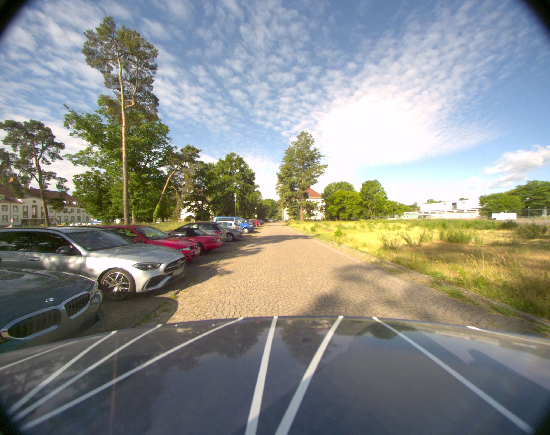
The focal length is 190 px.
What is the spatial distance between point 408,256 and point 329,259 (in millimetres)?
2816

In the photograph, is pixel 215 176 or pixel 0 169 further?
pixel 215 176

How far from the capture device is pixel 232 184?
67599mm

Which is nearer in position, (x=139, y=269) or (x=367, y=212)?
(x=139, y=269)

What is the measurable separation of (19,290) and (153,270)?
1.79m

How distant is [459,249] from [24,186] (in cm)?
6381

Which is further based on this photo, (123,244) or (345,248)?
(345,248)

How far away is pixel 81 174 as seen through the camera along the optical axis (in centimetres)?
5624

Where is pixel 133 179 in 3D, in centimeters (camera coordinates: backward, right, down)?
(-3836, -2836, -791)

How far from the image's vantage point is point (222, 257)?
891 centimetres

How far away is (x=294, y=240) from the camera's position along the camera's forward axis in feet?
46.3

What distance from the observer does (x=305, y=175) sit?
6125 cm

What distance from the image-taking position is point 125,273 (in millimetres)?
3775

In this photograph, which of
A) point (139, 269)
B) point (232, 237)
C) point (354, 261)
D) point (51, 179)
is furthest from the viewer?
point (51, 179)

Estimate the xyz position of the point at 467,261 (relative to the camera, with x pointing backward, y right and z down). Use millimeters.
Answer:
(-6688, 6623, 1453)

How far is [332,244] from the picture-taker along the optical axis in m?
12.4

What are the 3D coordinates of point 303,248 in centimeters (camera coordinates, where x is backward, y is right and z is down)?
(-1079, 154, 161)

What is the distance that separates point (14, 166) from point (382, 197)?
76845 millimetres

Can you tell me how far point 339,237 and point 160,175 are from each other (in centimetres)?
5118

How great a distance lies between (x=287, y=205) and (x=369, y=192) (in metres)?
24.4

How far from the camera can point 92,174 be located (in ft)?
181

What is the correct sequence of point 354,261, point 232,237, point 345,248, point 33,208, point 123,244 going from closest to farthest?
point 123,244
point 354,261
point 345,248
point 232,237
point 33,208

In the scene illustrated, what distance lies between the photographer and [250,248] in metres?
11.4
